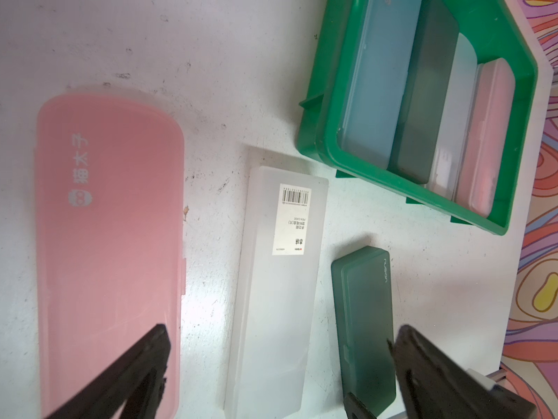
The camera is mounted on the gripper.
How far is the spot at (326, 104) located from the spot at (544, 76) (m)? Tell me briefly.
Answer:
The real-world distance between the spot at (326, 104) and the spot at (544, 76) is approximately 0.744 m.
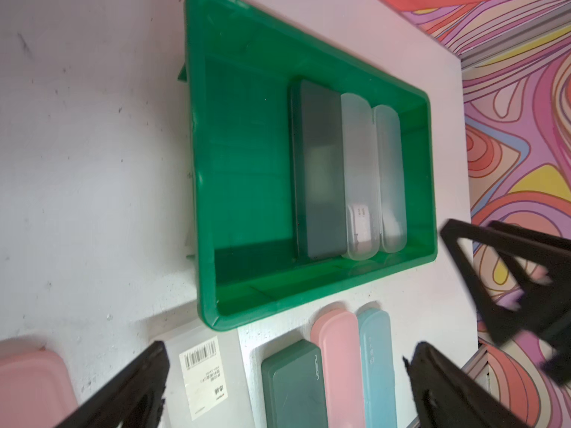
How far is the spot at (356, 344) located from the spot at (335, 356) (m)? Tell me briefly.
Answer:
The real-world distance between the spot at (356, 344) and the spot at (335, 356) is approximately 0.043 m.
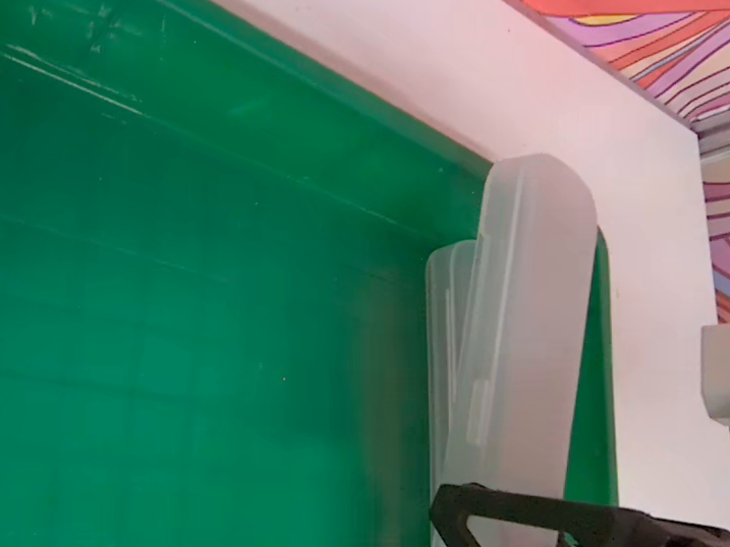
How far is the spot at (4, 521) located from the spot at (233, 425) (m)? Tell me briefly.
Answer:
The real-world distance between the spot at (4, 521) and the spot at (233, 425) is approximately 0.099 m.
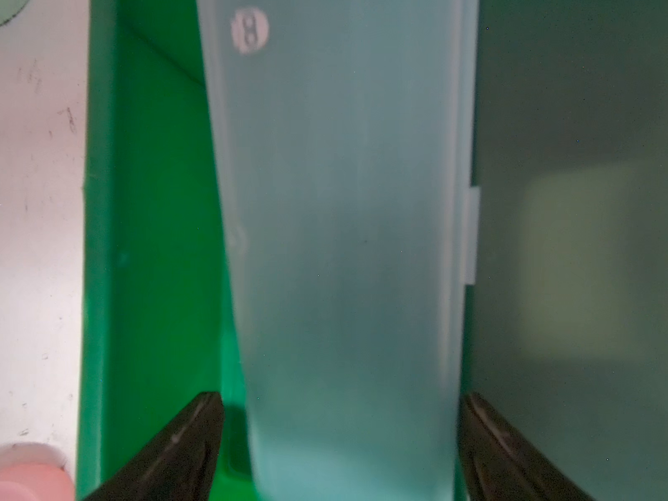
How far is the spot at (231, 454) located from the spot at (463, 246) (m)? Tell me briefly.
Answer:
The real-world distance between the spot at (231, 454) and the spot at (463, 246) is approximately 0.149 m.
